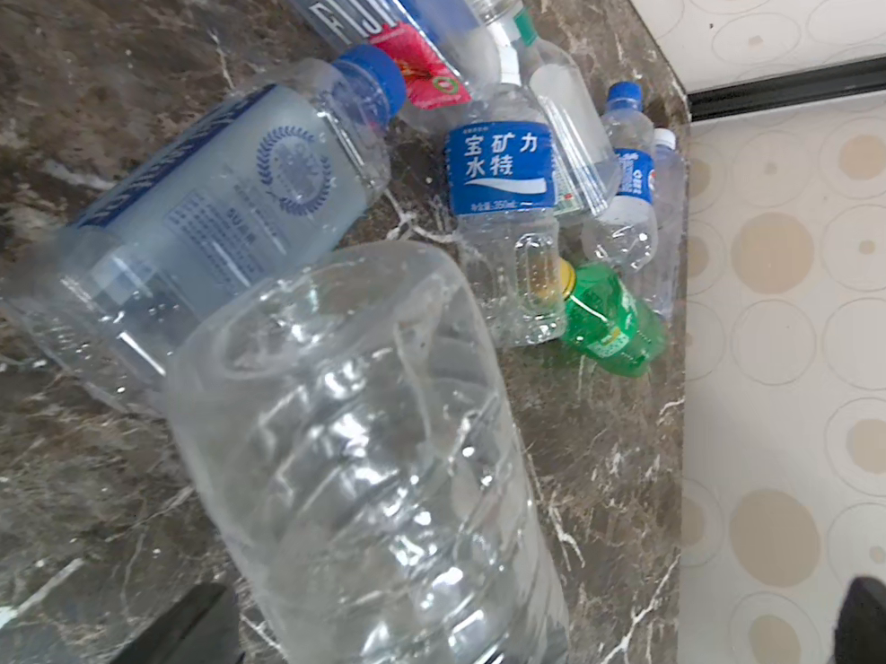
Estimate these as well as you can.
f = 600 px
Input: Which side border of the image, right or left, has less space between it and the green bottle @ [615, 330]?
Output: right
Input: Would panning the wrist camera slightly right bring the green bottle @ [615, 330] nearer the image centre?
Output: yes
